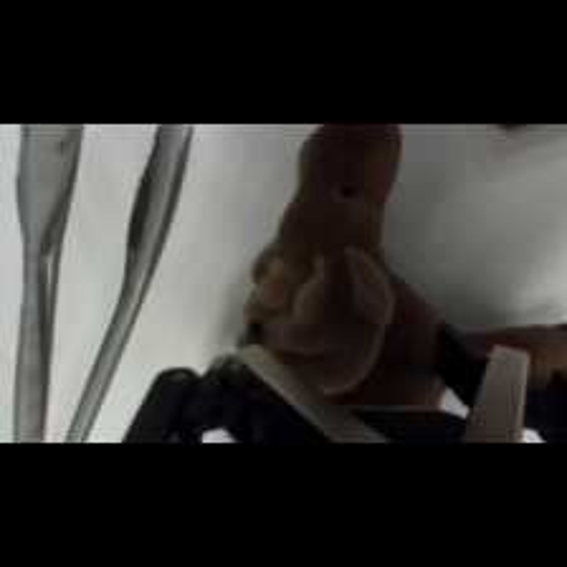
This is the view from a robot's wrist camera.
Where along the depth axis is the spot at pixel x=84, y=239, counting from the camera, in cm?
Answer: 16.1 cm
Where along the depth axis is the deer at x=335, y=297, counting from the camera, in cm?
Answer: 11.0 cm
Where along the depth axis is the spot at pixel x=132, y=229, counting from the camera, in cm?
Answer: 16.0 cm
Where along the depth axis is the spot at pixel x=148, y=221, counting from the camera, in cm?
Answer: 15.9 cm
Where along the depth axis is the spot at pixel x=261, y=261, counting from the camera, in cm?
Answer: 14.5 cm
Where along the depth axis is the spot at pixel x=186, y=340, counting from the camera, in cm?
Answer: 17.5 cm
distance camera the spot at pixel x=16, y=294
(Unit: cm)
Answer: 16.6 cm
